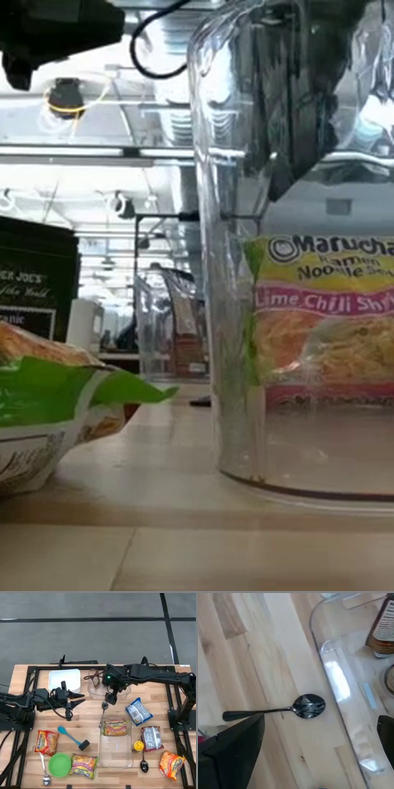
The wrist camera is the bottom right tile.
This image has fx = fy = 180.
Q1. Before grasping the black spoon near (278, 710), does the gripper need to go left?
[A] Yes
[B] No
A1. A

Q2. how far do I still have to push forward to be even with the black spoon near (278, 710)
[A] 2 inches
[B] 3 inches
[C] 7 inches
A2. C

